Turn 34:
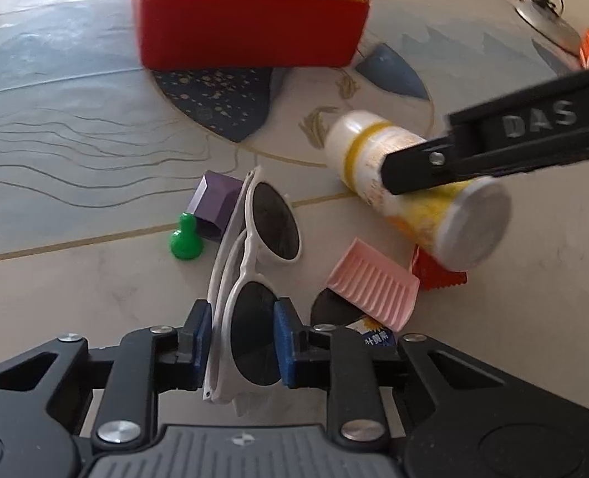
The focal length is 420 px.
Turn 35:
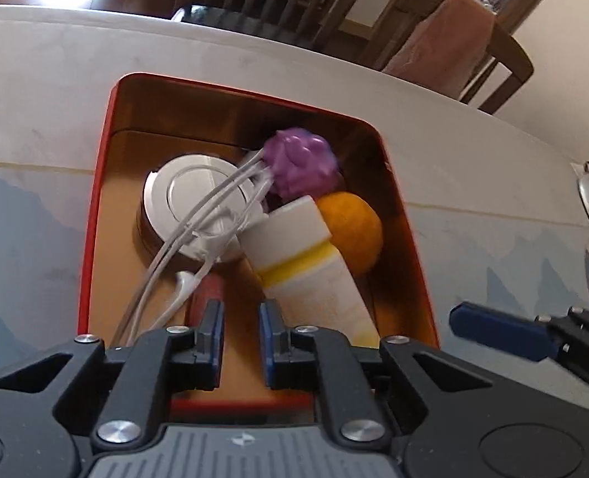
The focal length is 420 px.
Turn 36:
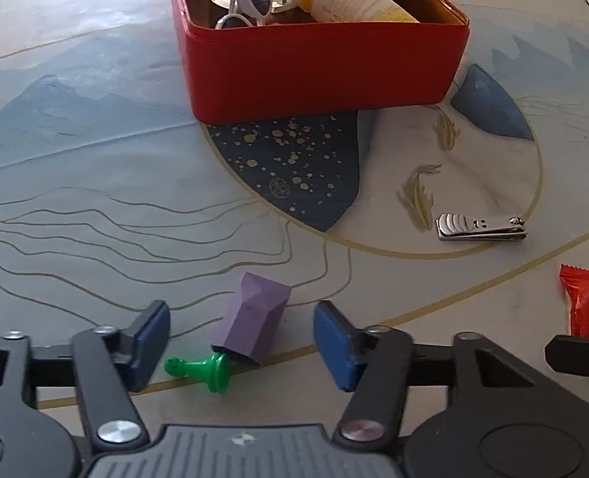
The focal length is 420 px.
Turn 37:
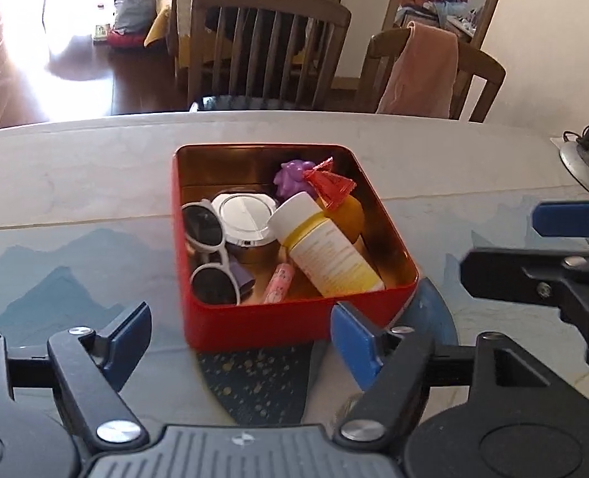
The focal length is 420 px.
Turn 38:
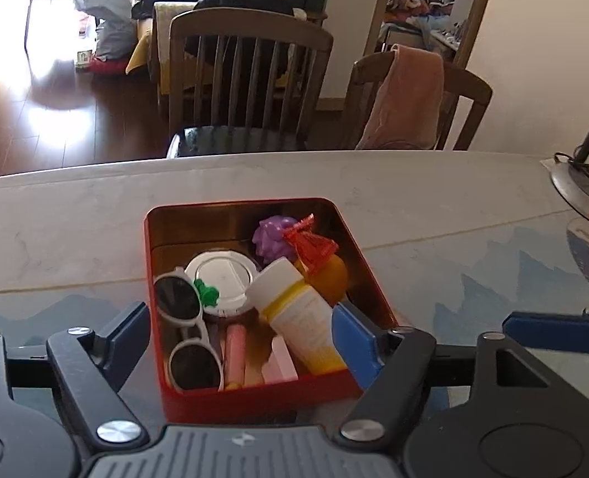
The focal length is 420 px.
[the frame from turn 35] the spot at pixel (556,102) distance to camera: 87.5 cm.
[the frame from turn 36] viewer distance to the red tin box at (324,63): 21.7 cm.
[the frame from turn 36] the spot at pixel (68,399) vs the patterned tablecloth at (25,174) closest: The spot at pixel (68,399).
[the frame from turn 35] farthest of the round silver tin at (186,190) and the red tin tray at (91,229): The round silver tin.
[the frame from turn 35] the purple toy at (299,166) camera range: 24.9 cm.
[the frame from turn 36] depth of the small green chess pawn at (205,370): 15.0 cm.
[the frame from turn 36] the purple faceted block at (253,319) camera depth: 15.9 cm.
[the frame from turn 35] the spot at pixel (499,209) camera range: 43.7 cm.
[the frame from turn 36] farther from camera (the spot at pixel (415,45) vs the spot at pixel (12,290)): The spot at pixel (415,45).
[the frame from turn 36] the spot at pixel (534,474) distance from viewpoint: 4.8 cm.
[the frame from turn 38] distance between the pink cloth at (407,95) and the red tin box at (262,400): 91.1 cm.
